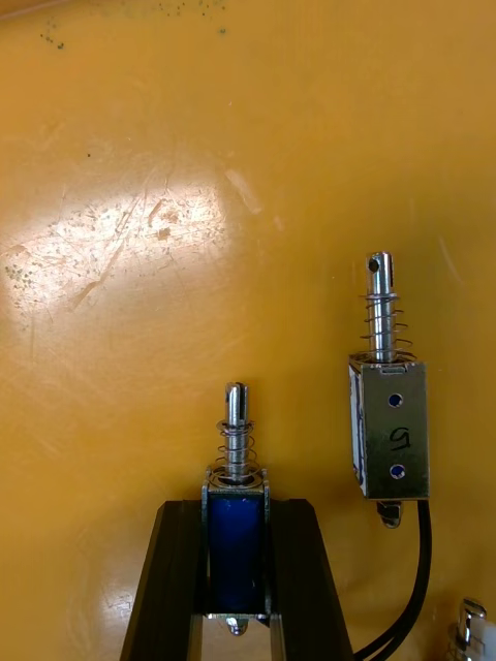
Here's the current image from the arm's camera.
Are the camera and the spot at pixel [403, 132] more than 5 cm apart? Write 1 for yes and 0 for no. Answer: 1
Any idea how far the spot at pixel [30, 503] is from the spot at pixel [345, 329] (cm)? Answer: 9.6
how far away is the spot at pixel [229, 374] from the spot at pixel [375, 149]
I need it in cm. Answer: 6.4
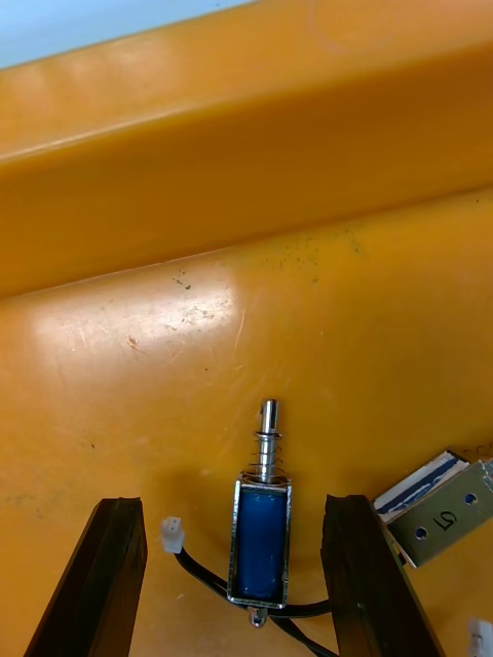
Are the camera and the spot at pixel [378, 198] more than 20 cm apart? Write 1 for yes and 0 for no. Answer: 0
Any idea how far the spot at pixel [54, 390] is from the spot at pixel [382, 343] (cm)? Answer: 10.2
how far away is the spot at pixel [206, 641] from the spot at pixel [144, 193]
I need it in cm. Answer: 12.8
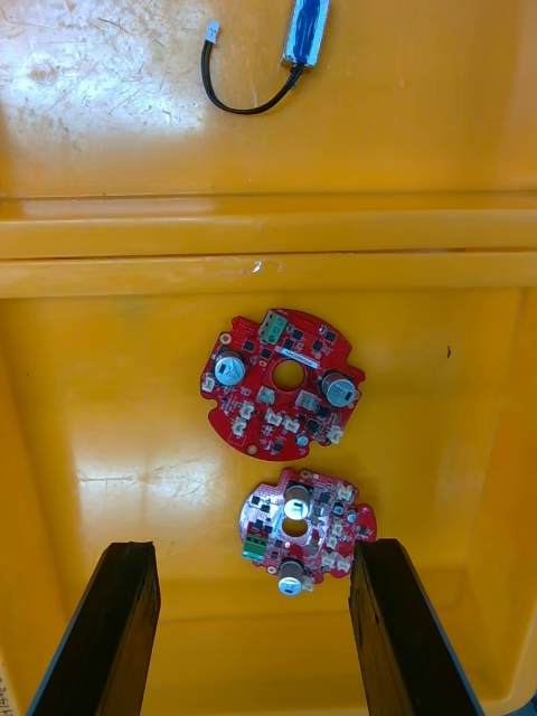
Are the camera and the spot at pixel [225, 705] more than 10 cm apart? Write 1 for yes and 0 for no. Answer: 1
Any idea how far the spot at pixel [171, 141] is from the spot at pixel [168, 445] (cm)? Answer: 17.7
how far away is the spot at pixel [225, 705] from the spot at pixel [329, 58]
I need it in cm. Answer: 39.5
